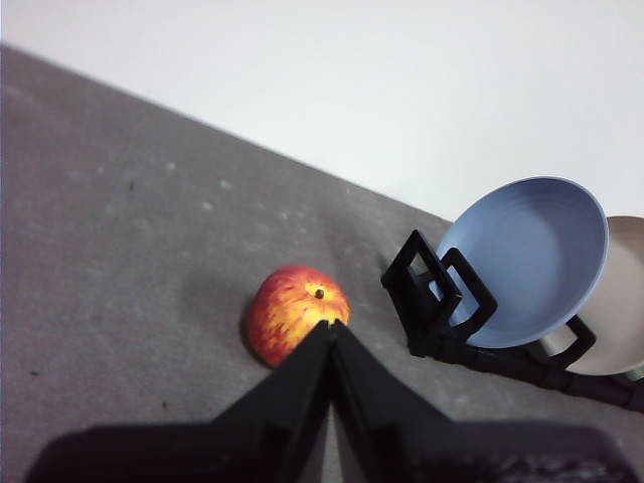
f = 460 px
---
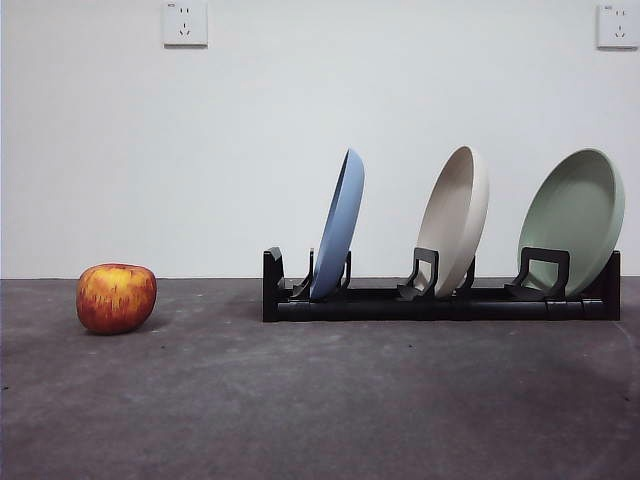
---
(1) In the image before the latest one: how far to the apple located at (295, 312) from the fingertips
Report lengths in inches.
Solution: 7.7
